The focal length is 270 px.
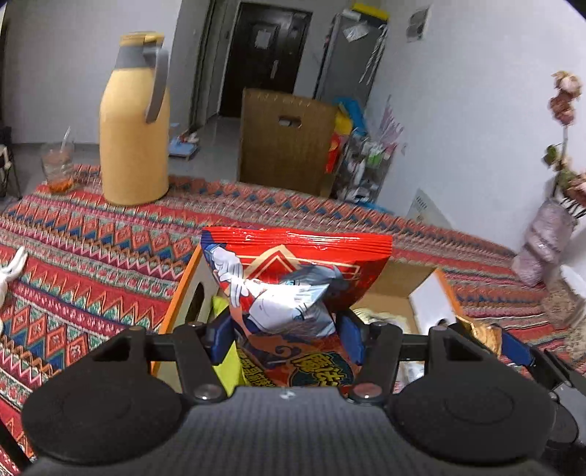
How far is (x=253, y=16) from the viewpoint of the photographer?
10.562ft

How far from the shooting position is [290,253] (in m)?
0.118

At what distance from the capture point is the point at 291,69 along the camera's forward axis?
12.519 feet

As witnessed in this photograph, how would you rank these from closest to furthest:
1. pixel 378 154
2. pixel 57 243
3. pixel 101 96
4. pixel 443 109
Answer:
1. pixel 57 243
2. pixel 443 109
3. pixel 378 154
4. pixel 101 96

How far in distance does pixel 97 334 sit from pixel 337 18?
3067 mm

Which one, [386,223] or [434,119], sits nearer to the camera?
[386,223]

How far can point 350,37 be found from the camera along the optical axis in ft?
7.039

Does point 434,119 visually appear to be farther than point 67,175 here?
Yes

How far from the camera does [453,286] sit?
452 mm

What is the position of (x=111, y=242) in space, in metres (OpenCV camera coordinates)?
(-0.270, -0.004, 0.355)

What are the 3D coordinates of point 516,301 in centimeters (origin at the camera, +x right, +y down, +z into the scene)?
(52.5, 13.2, 45.6)

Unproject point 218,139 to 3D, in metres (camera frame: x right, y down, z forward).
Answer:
(-0.883, -1.318, 3.170)

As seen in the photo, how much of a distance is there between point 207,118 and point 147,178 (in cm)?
390.7

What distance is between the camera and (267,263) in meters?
0.117

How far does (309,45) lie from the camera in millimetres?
3542

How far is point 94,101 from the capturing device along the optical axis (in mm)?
2017

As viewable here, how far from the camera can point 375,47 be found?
2.188 metres

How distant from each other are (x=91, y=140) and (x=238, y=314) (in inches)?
128.34

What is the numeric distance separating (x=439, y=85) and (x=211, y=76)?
3.221 m

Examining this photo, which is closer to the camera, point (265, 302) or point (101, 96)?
point (265, 302)

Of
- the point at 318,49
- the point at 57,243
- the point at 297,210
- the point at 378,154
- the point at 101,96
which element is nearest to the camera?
the point at 57,243

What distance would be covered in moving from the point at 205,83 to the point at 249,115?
3.006m

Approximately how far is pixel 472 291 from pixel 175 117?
2984mm
